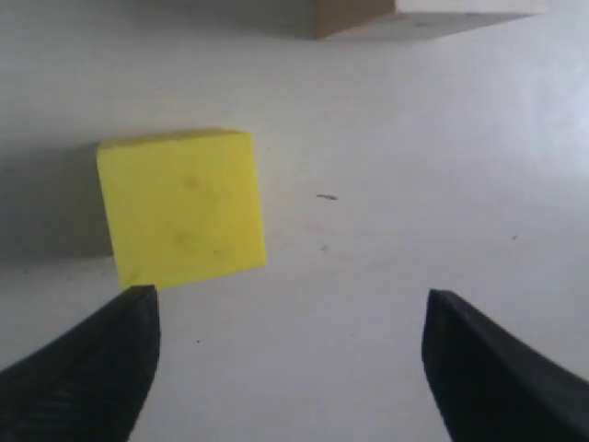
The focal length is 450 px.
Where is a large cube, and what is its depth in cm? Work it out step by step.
Location: (180, 193)
Opposite edges: (107, 218), (259, 198)
Size in the image = sqrt((259 - 107)^2 + (218 - 198)^2) = 153 px
True size ≈ 5.9 cm
Depth = focal length * true size / size in the image = 450 * 5.9 / 153 = 17.4 cm
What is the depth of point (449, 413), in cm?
10.5
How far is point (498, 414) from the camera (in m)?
0.083
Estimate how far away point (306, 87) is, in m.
0.252
